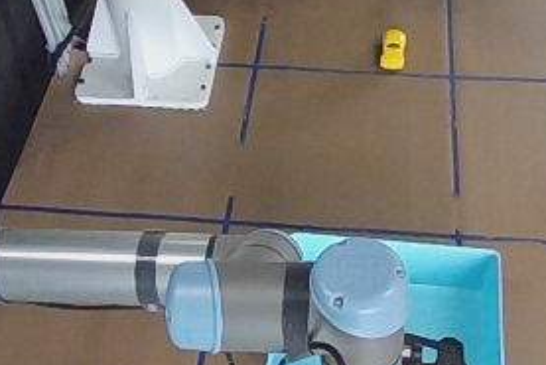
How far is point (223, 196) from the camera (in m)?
1.29
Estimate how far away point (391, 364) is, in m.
0.62
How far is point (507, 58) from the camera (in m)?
1.50
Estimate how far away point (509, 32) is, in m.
1.55
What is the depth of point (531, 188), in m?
1.30
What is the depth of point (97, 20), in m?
1.41
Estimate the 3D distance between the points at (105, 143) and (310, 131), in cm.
38.4
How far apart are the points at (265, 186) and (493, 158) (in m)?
0.42
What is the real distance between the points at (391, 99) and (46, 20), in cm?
67.9
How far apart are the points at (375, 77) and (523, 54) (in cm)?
31.8
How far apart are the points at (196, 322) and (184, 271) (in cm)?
4.4
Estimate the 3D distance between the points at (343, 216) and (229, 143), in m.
0.27
